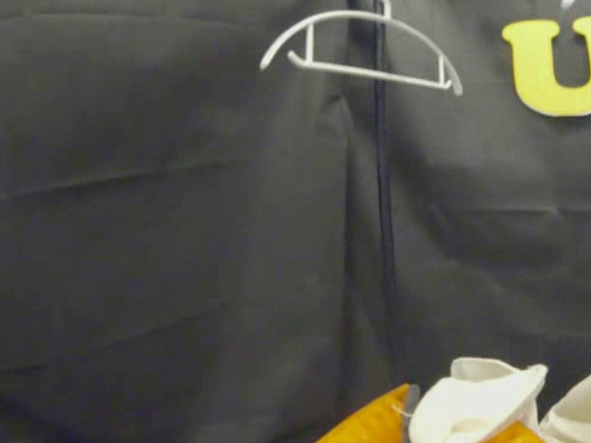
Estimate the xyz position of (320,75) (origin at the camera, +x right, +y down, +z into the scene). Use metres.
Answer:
(0.050, -0.491, 1.053)

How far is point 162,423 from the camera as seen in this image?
2.731 ft

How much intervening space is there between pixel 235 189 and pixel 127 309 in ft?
1.396

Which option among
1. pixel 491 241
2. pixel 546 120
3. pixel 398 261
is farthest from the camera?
pixel 398 261

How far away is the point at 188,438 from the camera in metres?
0.863

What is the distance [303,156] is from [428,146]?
0.347m

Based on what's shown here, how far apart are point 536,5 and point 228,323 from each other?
127.4 cm

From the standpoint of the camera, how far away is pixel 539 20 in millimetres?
694

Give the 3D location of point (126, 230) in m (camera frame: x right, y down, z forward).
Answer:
(-0.387, 0.028, 0.784)

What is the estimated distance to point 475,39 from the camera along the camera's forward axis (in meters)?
0.851

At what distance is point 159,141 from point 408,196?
68.1 centimetres

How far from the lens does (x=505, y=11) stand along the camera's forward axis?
2.512 ft

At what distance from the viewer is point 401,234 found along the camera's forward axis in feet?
3.388

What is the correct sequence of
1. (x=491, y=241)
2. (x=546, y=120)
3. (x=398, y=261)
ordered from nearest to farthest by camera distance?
1. (x=546, y=120)
2. (x=491, y=241)
3. (x=398, y=261)

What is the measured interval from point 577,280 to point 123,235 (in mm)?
1088

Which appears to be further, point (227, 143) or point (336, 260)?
point (336, 260)

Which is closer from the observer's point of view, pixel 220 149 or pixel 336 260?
pixel 220 149

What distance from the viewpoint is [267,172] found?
3.196ft

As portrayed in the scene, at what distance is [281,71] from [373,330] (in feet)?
3.042

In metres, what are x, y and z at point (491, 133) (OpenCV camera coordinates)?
(0.492, -0.261, 0.838)

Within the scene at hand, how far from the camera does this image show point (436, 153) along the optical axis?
93.7 centimetres

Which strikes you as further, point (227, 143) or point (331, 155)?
point (331, 155)

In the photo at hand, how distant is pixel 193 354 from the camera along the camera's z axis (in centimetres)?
89.4
